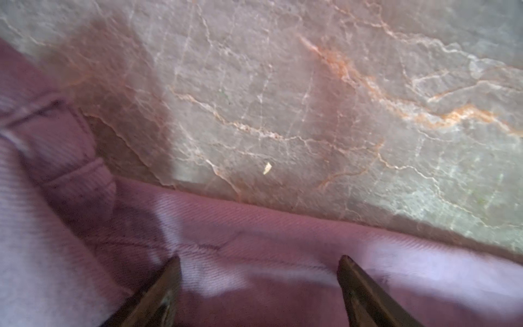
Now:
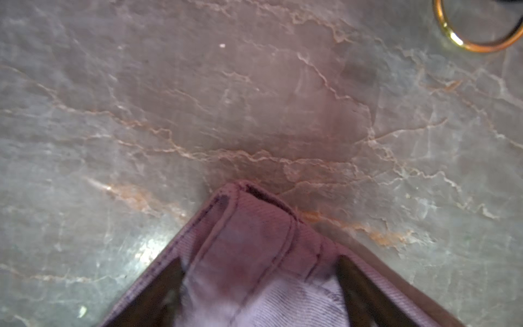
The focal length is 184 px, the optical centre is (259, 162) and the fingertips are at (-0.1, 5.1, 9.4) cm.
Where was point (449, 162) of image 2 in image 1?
out of view
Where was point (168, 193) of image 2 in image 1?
[367, 66]
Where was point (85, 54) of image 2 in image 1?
out of view
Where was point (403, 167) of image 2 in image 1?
out of view
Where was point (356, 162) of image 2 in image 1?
out of view
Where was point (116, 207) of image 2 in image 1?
[319, 69]
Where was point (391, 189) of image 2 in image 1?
out of view
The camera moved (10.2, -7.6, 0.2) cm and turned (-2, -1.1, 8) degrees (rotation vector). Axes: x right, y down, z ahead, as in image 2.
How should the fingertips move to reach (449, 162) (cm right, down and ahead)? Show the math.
Same point in image 1: out of view, so can't triangulate
Depth: about 10.6 cm
Right of the camera = (x - centre x) * depth / focal length = (449 - 259) * 10.6 / 184 = 10.9 cm
Down from the camera = (y - centre y) * depth / focal length = (162 - 162) * 10.6 / 184 = 0.0 cm
From the fingertips = (right, down, depth) - fingertips = (10.9, 0.0, 10.6) - (-0.1, 5.1, 9.4) = (11.0, -5.1, 1.2) cm
Between the fingers? no
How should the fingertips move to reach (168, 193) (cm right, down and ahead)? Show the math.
Same point in image 1: (367, 66)
Lens distortion: small
With the camera's turn undone = (367, 66) rotated by (2, 1.1, -8) degrees = (359, 42)
Parallax in x = 359 - 168 = 191 px
Pixels from centre = 359 - 259 = 100 px
Depth = (focal length * move right - pixels from centre * move ahead) / parallax = (184 * 10.2 - 100 * 0.2) / 191 = (1876.8 - 20) / 191 = 1856.8 / 191 = 9.7 cm
Right of the camera = (x - centre x) * depth / focal length = (168 - 259) * 9.7 / 184 = -4.8 cm
Down from the camera = (y - centre y) * depth / focal length = (193 - 162) * 9.7 / 184 = 1.6 cm
From the fingertips = (right, down, depth) - fingertips = (-4.8, 1.6, 9.7) - (-0.1, 5.1, 9.4) = (-4.7, -3.5, 0.3) cm
Between the fingers? no
